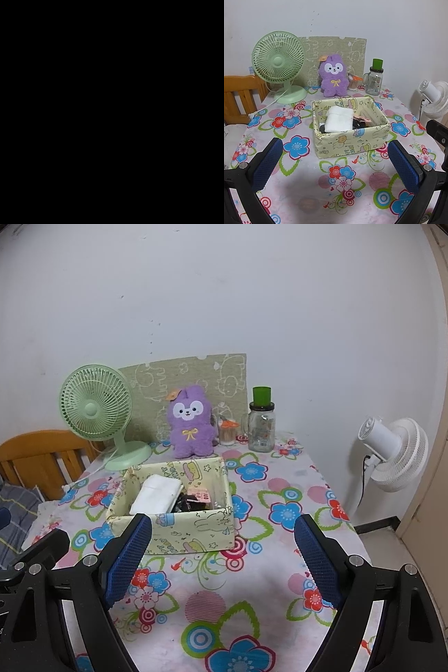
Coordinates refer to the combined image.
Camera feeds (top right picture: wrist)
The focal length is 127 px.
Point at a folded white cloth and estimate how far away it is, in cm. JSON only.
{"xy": [339, 121], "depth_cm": 32.7}
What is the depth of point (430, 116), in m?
0.69
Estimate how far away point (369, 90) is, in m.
0.64
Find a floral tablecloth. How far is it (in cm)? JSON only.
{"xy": [312, 185], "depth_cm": 25.1}
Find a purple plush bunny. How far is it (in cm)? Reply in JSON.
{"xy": [333, 77], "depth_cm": 59.0}
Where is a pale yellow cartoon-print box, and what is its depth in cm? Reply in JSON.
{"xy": [349, 144], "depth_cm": 30.1}
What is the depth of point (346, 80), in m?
0.62
